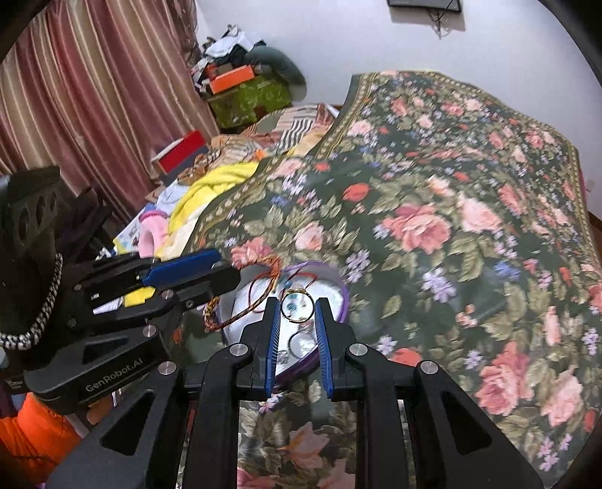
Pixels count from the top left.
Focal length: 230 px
In the real scene, the surface at <243, 276> and the surface at <210, 198> are separated by 30.0 cm, point to point.
The distance separating the surface at <221, 307> and the surface at <450, 220> is roughly 22.0 cm.
The surface at <336, 162> appears at a camera distance of 30.3 cm.
In this photo, of the surface at <243, 276> and the surface at <224, 354>, the one closer to the camera is the surface at <224, 354>.
Seen from the camera, the surface at <450, 220> lies at a depth of 18.1 cm.
